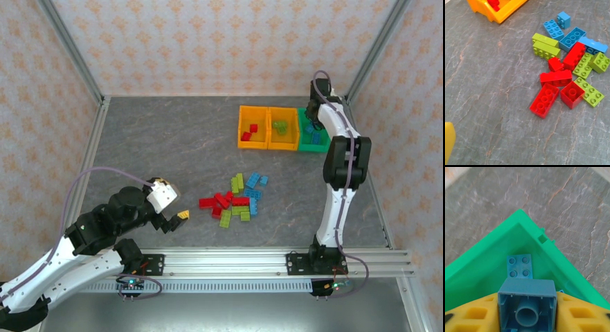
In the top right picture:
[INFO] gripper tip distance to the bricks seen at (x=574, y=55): 273 millimeters
